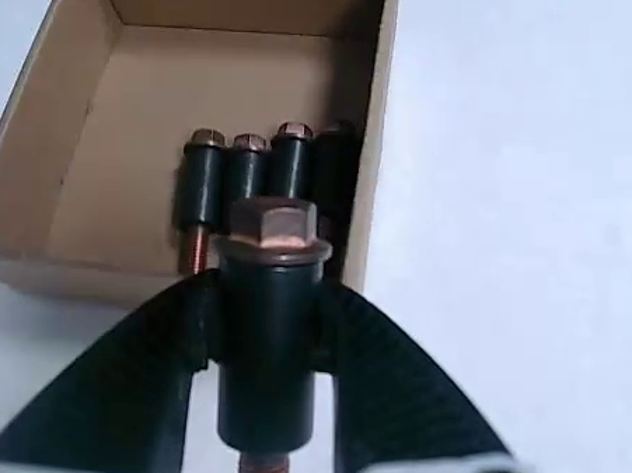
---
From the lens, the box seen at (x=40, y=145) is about 10.8 inches away.
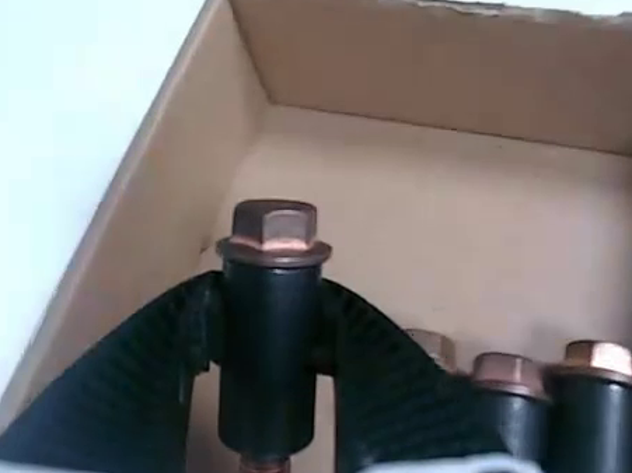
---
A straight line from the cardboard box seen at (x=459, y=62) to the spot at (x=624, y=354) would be 3.3 inches long.
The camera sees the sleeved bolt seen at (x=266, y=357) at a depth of 4.9 inches.
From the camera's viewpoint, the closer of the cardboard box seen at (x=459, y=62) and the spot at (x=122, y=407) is the spot at (x=122, y=407).
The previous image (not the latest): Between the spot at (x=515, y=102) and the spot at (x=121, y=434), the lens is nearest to the spot at (x=121, y=434).
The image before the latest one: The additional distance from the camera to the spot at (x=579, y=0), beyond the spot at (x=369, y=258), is 2.0 inches.
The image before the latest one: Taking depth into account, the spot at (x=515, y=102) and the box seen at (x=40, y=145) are 8.6 inches apart.
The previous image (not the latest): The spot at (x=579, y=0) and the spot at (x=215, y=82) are 7.4 inches apart.
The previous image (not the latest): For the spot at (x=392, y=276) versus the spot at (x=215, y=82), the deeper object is the spot at (x=215, y=82).
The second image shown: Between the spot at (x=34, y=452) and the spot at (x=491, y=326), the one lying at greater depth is the spot at (x=491, y=326).
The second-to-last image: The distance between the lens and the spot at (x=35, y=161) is 10.8 inches.
